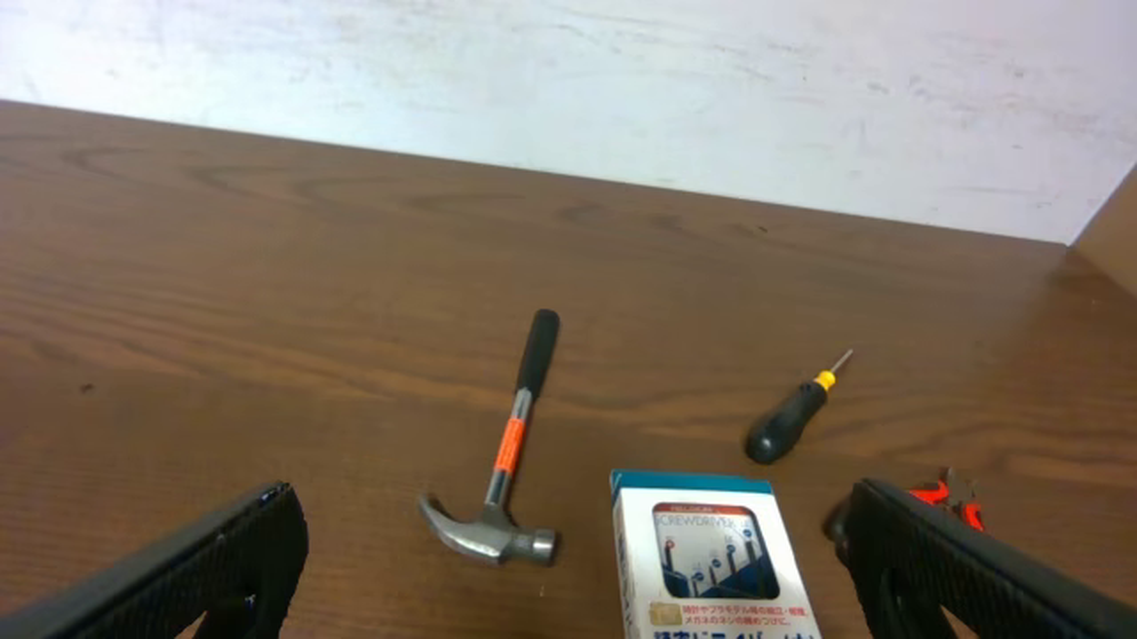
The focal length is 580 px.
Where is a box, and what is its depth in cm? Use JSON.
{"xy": [713, 586], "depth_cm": 23.7}
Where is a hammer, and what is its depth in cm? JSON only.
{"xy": [491, 540], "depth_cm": 25.3}
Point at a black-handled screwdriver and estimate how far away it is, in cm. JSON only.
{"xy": [775, 433], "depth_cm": 31.7}
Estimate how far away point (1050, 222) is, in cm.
59.8
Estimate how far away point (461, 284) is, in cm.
42.2
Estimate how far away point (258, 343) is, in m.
0.35
